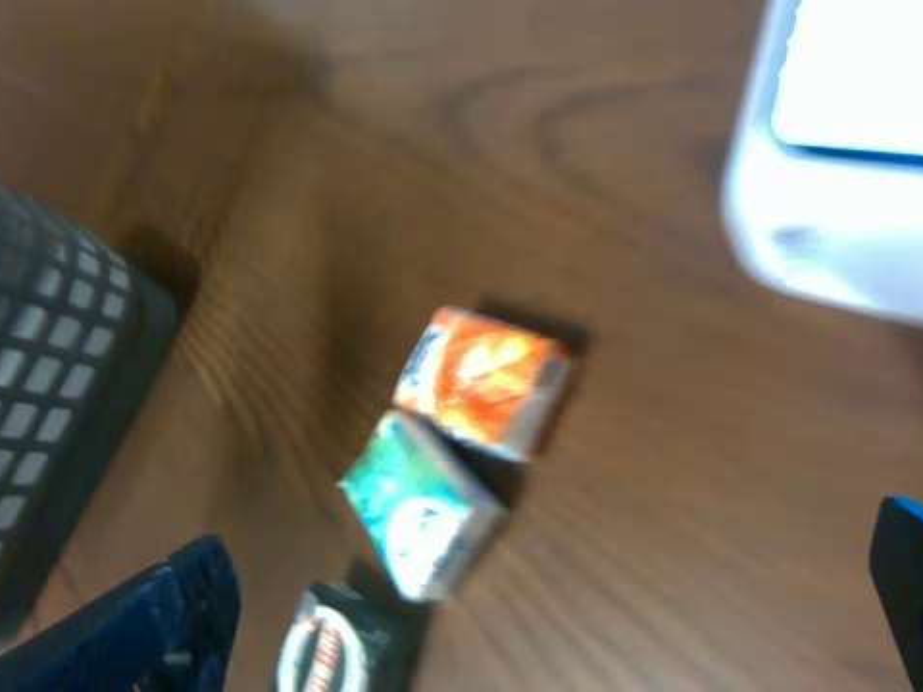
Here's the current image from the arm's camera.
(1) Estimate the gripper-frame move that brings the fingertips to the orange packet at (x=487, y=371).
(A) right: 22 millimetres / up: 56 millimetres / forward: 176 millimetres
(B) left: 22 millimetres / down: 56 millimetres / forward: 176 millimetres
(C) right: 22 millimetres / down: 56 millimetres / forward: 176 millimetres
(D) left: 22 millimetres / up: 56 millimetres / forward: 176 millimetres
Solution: (B)
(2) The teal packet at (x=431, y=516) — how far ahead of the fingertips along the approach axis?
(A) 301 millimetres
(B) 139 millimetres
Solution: (B)
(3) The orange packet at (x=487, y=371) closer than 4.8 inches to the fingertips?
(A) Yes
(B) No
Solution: (B)
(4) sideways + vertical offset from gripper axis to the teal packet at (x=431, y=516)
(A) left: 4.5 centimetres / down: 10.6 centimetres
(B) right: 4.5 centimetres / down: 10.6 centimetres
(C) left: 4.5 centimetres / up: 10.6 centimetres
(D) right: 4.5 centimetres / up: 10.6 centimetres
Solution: (A)
